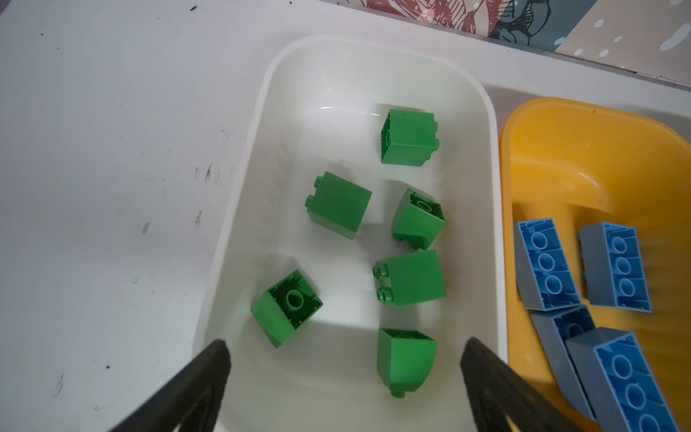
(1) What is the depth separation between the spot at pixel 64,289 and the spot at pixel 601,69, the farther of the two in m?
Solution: I'd say 0.108 metres.
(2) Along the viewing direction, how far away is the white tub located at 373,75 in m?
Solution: Around 0.201 metres.
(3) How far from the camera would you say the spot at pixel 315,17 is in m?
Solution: 0.267 metres or so.
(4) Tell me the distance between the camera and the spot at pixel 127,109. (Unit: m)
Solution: Estimated at 0.219 metres.
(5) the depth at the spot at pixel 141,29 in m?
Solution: I'd estimate 0.243 metres.
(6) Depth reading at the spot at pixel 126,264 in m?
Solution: Maybe 0.186 metres.
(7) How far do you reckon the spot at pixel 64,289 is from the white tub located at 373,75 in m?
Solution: Somewhere around 0.280 metres.
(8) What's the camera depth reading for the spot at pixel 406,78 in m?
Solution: Approximately 0.199 metres.
